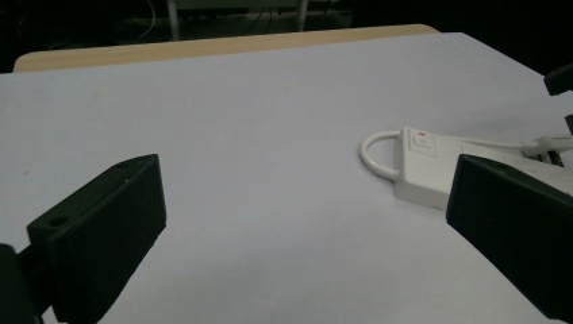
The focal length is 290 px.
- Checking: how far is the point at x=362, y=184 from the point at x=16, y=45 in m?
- Best guess: 1.931 m.
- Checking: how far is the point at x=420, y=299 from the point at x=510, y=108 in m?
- Best guess: 0.363 m.
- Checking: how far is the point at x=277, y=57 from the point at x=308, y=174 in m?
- Best guess: 0.236 m.
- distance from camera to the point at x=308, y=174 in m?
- Approximately 0.288 m.
